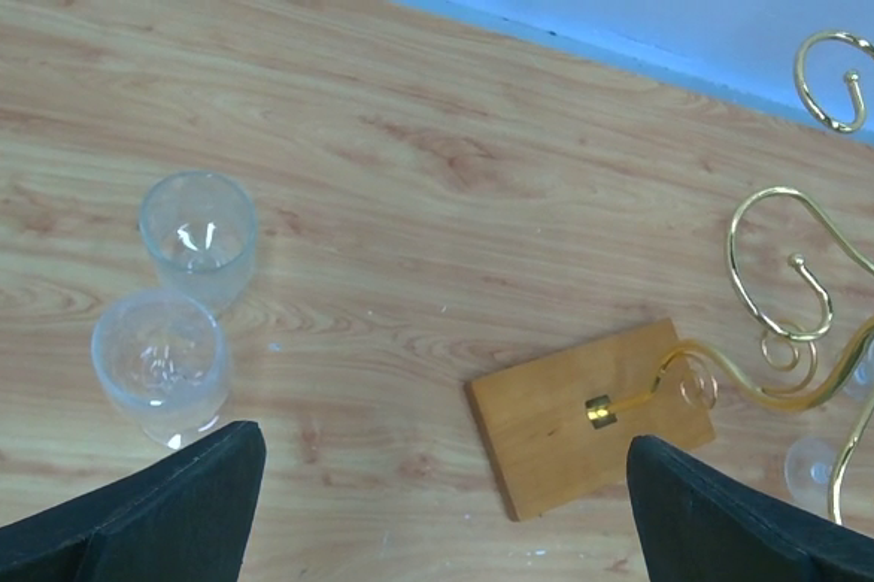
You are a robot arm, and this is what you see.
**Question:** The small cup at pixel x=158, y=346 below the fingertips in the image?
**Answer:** No.

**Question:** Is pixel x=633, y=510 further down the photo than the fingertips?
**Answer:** Yes.

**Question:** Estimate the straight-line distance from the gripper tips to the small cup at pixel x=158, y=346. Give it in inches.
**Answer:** The small cup at pixel x=158, y=346 is 9.0 in away.

